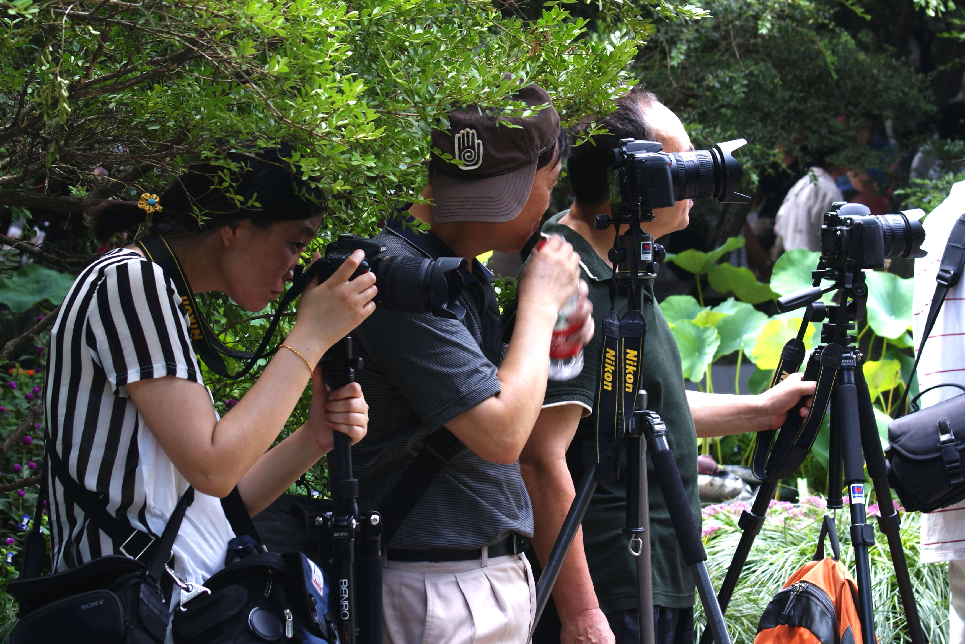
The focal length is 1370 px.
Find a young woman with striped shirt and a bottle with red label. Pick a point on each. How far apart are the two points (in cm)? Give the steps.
Young woman with striped shirt: at (160, 380), depth ≈ 187.9 cm
Bottle with red label: at (566, 344), depth ≈ 236.1 cm
Offset in the image plane ≈ 58.9 cm
Depth offset = 236.1 - 187.9 = 48.2 cm
Total distance = √(offset in the image plane² + depth offset²) = √(58.9² + 48.2²) = 76.1 cm
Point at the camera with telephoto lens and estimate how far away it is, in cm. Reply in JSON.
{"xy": [398, 277], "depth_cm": 202.2}
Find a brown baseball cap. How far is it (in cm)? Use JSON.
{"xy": [490, 159], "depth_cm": 216.1}
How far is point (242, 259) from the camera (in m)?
2.08
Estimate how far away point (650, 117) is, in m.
2.64
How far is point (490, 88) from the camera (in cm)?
206.6
